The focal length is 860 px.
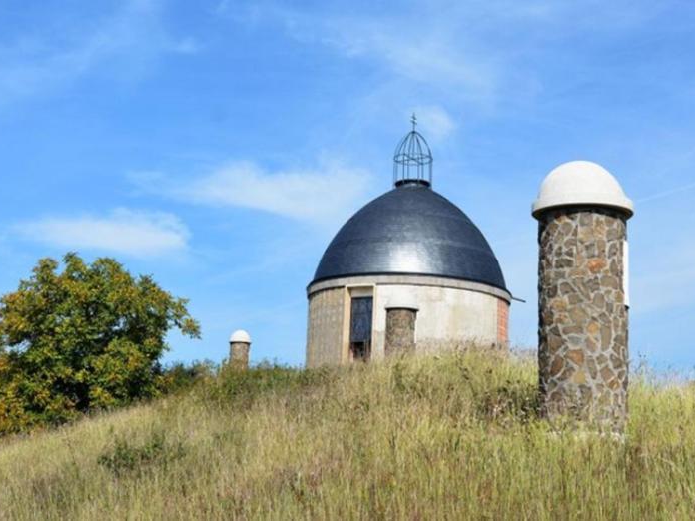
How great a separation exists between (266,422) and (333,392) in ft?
10.4

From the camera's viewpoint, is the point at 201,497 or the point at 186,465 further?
the point at 186,465

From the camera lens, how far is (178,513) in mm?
8108

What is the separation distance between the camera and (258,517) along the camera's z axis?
727 cm

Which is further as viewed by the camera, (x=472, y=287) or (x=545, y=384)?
(x=472, y=287)

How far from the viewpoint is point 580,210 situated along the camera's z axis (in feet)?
36.0

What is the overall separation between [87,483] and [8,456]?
7.15m

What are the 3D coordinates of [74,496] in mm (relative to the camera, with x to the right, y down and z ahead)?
(-3133, 2712, 9969)

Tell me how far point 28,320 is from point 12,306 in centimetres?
78

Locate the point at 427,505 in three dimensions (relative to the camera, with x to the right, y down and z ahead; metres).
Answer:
(0.65, 1.97, 6.89)

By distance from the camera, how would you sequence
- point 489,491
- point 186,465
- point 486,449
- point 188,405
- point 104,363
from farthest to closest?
point 104,363
point 188,405
point 186,465
point 486,449
point 489,491

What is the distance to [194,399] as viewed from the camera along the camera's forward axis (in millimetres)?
18503

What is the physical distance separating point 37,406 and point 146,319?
12.5ft

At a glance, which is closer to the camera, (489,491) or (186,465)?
(489,491)

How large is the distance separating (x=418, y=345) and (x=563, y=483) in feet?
66.0

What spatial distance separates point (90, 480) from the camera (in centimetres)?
1093

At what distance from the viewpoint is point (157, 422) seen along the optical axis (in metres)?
16.0

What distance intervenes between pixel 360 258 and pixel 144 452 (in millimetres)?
18961

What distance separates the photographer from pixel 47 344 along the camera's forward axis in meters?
24.3

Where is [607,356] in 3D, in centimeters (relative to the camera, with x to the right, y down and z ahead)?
(323, 120, 1056)

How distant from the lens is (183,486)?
944 cm

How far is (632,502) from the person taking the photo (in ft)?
22.3

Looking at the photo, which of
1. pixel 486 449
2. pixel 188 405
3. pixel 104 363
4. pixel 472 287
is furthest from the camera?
pixel 472 287
